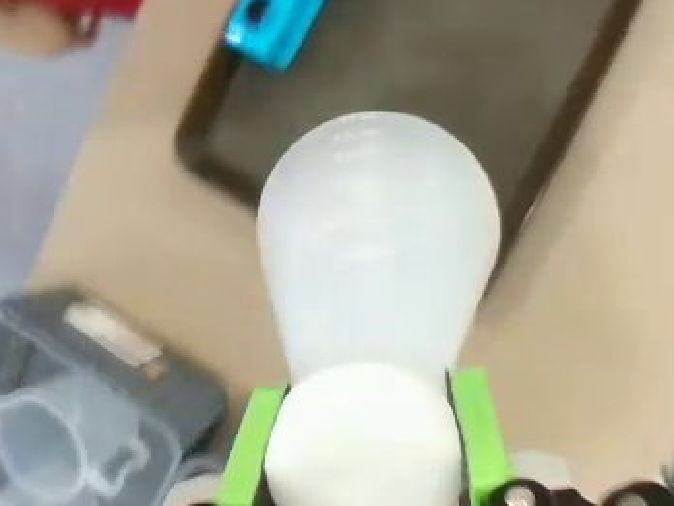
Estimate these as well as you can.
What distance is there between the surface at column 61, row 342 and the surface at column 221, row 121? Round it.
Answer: Taking depth into account, the surface at column 61, row 342 and the surface at column 221, row 121 are 9 inches apart.
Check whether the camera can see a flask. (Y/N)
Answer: Y.
